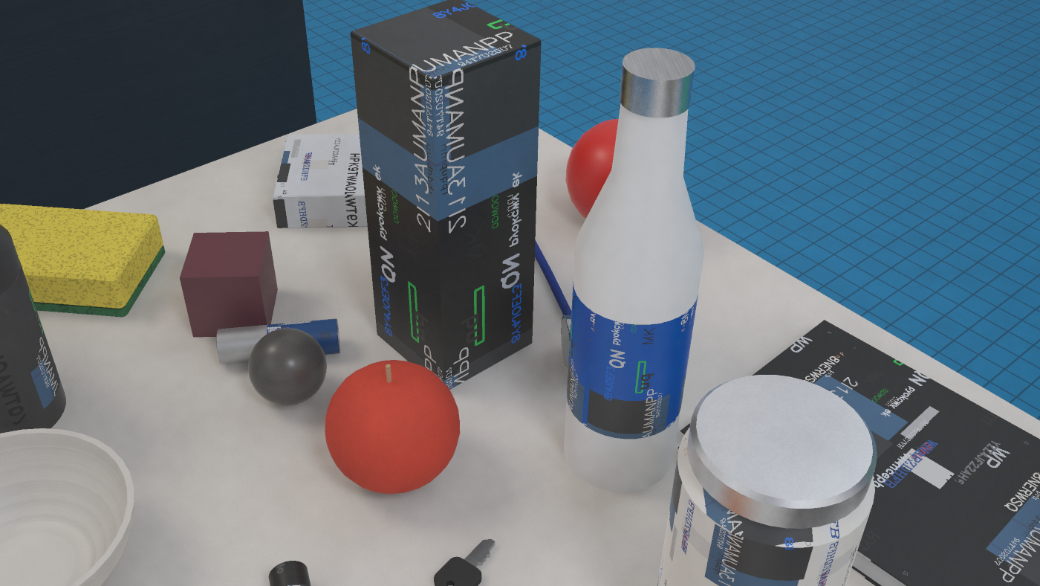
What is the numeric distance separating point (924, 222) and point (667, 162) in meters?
1.650

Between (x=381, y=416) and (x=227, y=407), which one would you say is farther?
(x=227, y=407)

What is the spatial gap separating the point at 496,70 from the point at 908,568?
31.0cm

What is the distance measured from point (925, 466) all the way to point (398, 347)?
0.992ft

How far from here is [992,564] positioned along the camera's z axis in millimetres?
513

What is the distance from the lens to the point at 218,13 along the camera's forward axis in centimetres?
105.0

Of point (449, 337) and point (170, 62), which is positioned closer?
point (449, 337)

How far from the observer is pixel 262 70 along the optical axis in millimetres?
1115

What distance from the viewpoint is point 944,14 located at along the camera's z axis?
2689 mm

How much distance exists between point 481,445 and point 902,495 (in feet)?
0.725

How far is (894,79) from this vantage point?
2.404m

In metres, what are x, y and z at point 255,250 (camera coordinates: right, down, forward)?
(-0.160, -0.025, 0.649)

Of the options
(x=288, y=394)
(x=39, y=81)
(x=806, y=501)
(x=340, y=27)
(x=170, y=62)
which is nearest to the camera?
(x=806, y=501)

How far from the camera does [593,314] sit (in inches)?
19.70

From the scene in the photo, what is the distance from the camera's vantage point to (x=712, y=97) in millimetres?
2328

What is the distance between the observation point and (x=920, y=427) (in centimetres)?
58.5

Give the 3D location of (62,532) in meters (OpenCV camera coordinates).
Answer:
(-0.228, 0.119, 0.532)
